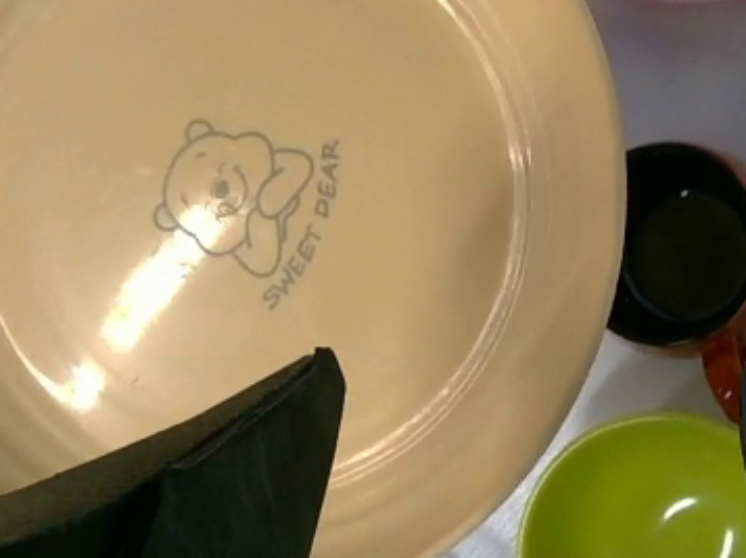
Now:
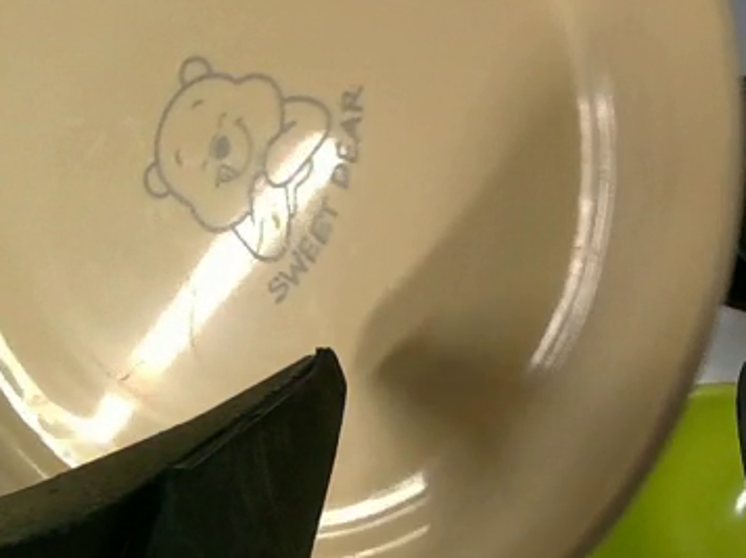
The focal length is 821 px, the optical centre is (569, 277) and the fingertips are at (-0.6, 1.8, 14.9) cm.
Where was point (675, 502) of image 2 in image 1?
[599, 529]
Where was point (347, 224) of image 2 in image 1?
[328, 246]
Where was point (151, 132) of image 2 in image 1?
[160, 178]
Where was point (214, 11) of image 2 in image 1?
[219, 92]
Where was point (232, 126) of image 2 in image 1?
[231, 172]
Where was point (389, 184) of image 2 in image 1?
[362, 216]
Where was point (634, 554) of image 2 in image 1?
out of view
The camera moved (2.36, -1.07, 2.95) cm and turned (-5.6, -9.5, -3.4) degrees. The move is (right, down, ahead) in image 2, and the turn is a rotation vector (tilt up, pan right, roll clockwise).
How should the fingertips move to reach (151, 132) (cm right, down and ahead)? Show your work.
Same point in image 1: (160, 178)
Lens distortion: small
Without the rotation = (160, 178) rotated by (5.6, 9.5, 3.4) degrees = (321, 85)
Shift in x = 321 - 151 = 170 px
Pixels from centre = 321 - 569 = -248 px
Depth = (focal length * move right - pixels from centre * move ahead) / shift = (821 * 2.36 - (-248) * 2.95) / 170 = (1937.56 - (-731.6)) / 170 = 2669.16 / 170 = 15.7 cm
Right of the camera = (x - centre x) * depth / focal length = (151 - 569) * 15.7 / 821 = -8.0 cm
Down from the camera = (y - centre y) * depth / focal length = (132 - 277) * 15.7 / 821 = -2.8 cm
From the fingertips = (right, down, depth) - fingertips = (-8.0, -2.8, 15.7) - (-0.6, 1.8, 14.9) = (-7.4, -4.6, 0.8) cm
Would closing now pinch that exact spot? no
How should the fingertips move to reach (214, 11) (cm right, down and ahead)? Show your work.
Same point in image 1: (219, 92)
Lens distortion: small
Without the rotation = (219, 92) rotated by (5.6, 9.5, 3.4) degrees = (377, 2)
Shift in x = 377 - 214 = 163 px
Pixels from centre = 377 - 569 = -192 px
Depth = (focal length * move right - pixels from centre * move ahead) / shift = (821 * 2.36 - (-192) * 2.95) / 163 = (1937.56 - (-566.4)) / 163 = 2503.96 / 163 = 15.4 cm
Right of the camera = (x - centre x) * depth / focal length = (214 - 569) * 15.4 / 821 = -6.7 cm
Down from the camera = (y - centre y) * depth / focal length = (11 - 277) * 15.4 / 821 = -5.0 cm
From the fingertips = (right, down, depth) - fingertips = (-6.7, -5.0, 15.4) - (-0.6, 1.8, 14.9) = (-6.1, -6.8, 0.5) cm
Would closing now pinch that exact spot? no
